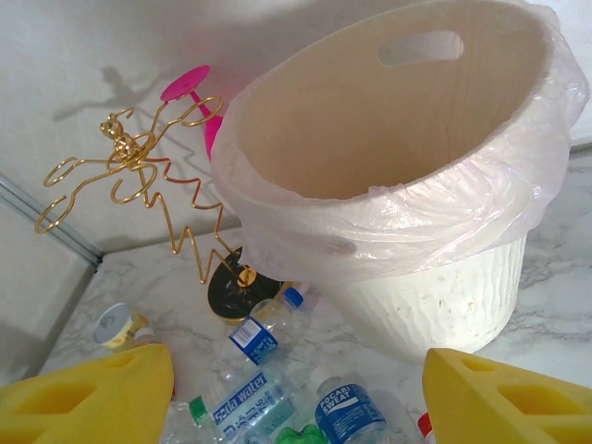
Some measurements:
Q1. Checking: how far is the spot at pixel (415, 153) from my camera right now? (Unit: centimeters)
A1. 46.3 cm

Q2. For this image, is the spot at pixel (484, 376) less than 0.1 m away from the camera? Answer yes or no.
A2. yes

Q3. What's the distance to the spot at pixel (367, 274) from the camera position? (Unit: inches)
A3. 10.3 in

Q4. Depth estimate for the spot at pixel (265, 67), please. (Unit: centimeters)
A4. 49.1 cm

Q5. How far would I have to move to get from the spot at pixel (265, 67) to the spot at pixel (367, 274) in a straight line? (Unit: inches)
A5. 13.8 in

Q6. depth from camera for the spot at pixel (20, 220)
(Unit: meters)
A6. 0.783 m

